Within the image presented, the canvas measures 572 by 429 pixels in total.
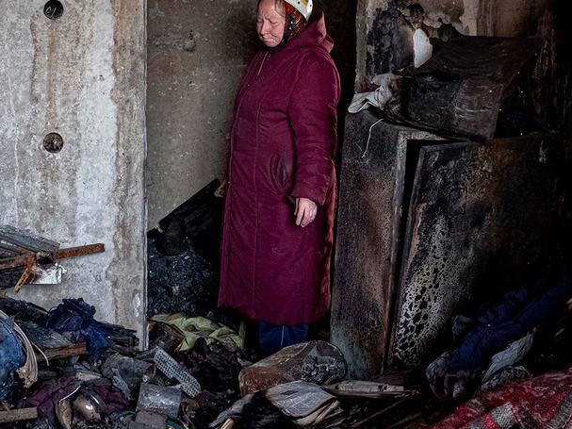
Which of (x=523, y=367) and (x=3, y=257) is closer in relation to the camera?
(x=523, y=367)

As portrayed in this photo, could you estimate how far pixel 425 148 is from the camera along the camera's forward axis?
400cm

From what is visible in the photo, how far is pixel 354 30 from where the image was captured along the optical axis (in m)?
5.92

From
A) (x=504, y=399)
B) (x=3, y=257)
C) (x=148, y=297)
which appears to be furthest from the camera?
(x=148, y=297)

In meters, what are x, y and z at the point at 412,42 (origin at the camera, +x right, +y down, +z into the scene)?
(0.66, -0.91, 4.70)

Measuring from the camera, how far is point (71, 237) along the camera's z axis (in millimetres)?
4665

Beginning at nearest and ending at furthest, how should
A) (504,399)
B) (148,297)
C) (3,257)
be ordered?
(504,399) → (3,257) → (148,297)

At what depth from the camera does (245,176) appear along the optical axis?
15.7 feet

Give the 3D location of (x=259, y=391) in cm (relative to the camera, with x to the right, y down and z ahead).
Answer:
(-13, 89, 440)

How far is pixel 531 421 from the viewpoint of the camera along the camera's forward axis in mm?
3259

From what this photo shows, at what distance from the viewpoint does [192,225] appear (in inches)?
226

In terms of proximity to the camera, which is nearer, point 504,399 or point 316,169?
point 504,399

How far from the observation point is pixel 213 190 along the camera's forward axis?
19.4ft

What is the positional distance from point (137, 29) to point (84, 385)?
1.87 metres

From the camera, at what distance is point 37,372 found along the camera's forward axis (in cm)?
398

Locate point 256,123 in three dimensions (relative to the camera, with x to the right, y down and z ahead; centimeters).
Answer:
(-16, -49, 469)

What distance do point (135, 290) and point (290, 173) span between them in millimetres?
1090

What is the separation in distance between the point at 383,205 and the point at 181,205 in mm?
2066

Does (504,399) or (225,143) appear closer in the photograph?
(504,399)

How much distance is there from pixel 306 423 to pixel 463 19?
7.53 ft

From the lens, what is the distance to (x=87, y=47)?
4.52 metres

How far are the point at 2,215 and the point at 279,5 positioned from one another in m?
1.86

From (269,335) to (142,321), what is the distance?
0.73 metres
